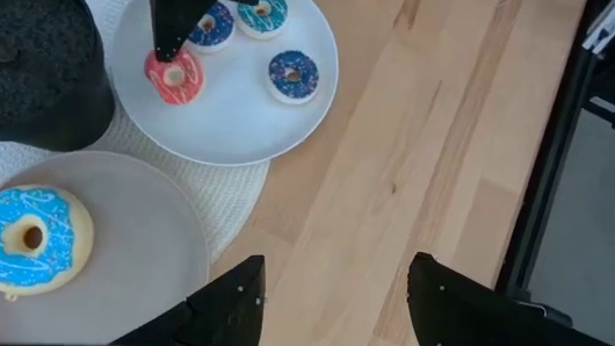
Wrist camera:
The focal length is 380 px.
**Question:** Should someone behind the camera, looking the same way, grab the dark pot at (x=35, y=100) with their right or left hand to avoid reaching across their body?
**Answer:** Left.

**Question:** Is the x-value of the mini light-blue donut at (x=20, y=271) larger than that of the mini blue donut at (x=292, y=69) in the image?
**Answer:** No.

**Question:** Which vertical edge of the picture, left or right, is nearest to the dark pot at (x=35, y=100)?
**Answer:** Left.

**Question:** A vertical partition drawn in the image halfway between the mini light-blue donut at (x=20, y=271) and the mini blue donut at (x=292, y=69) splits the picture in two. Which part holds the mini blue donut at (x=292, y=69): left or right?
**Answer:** Right.

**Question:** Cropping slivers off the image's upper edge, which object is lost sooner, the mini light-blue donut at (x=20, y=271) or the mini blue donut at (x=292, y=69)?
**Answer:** The mini blue donut.

